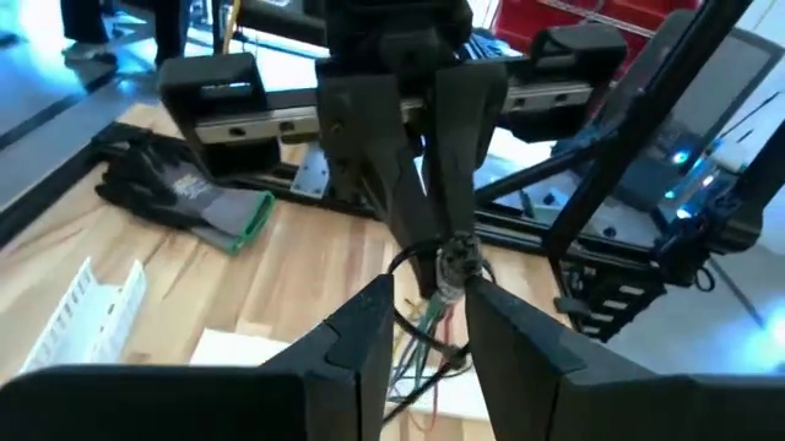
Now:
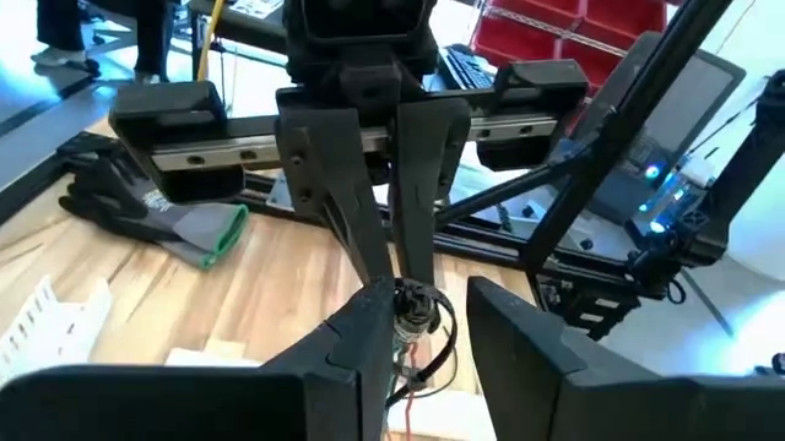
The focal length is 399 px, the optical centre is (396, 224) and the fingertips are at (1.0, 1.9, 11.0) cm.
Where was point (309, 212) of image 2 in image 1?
[344, 185]
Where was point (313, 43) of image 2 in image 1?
[353, 11]
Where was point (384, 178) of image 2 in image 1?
[418, 150]
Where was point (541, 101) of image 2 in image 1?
[577, 68]
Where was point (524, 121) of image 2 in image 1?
[559, 90]
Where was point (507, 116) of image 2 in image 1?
[541, 85]
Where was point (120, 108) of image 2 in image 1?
[169, 78]
